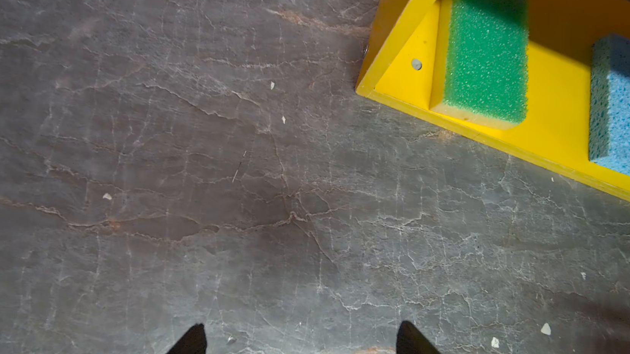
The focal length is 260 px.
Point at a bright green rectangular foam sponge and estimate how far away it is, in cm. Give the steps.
Pixel: (480, 66)
Edge pixels: (436, 48), (526, 56)
Apparent size = √((526 − 436)² + (56 − 48)²) = 90 px
Actual size ≈ 7.1 cm
Distance from the camera = focal length × actual size ÷ apparent size = 260 × 7.1 ÷ 90 = 20.5 cm
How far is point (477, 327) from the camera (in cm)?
19.9
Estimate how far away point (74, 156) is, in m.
0.181
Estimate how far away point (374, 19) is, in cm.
23.6
